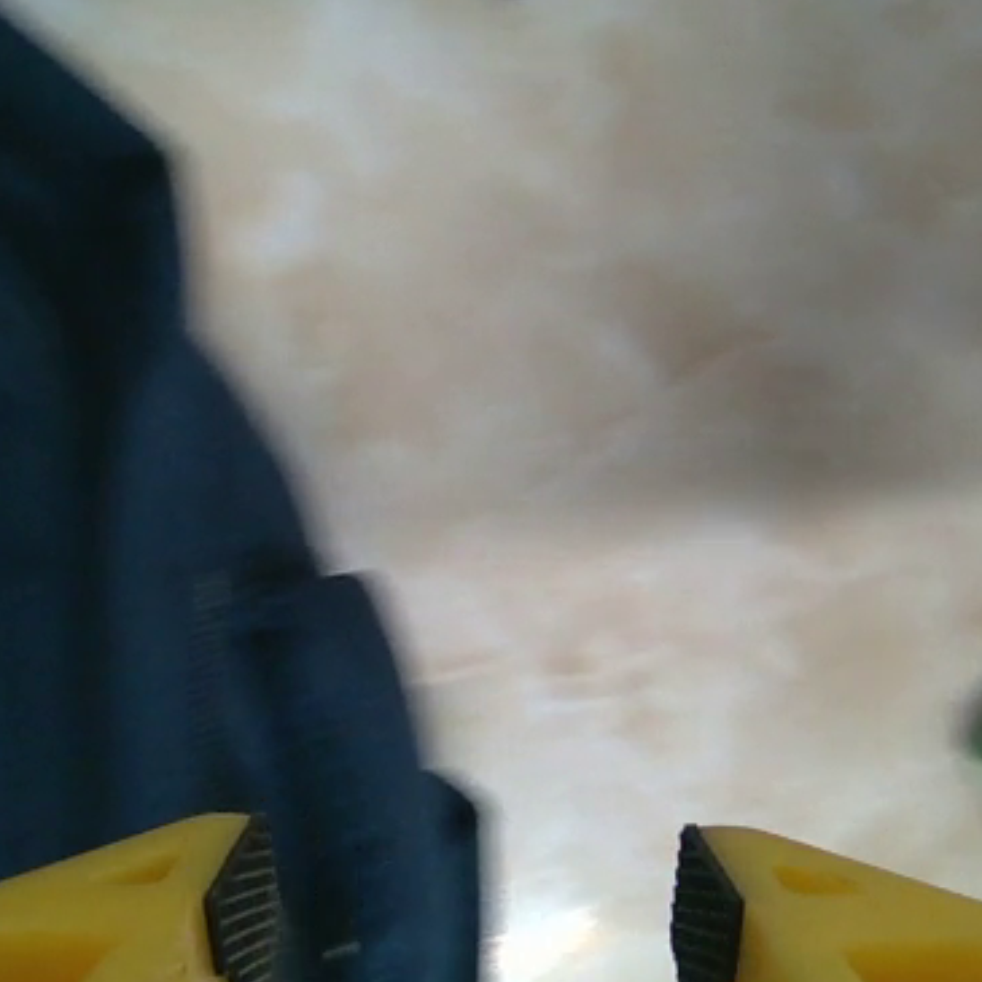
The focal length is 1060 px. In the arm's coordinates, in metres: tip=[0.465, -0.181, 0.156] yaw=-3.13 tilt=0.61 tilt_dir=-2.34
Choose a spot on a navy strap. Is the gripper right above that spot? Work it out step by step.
Navy strap: pixel (353, 776)
Spot straight below the gripper: (254, 691)
Gap right in the image ≈ 0.014 m
Gap up in the image ≈ -0.013 m
Image right, in the arm's axes = (cos(yaw), sin(yaw)) = (cos(-3.13), sin(-3.13)) = (-1.000, -0.012)
Image up, in the arm's axes = (-sin(yaw), cos(yaw)) = (0.012, -1.000)
Move = gap right × image right + gap up × image up = 0.014 × (-1.000, -0.012) + (-0.013) × (0.012, -1.000) = (-0.014, 0.013) m
Goal = tip + move = (0.465, -0.181) + (-0.014, 0.013) = (0.451, -0.168) m
Distance to move = √((-0.014)² + 0.013²) = 0.019 m
Lined up (within 0.02 m)? 0.019 < 0.02, so yes
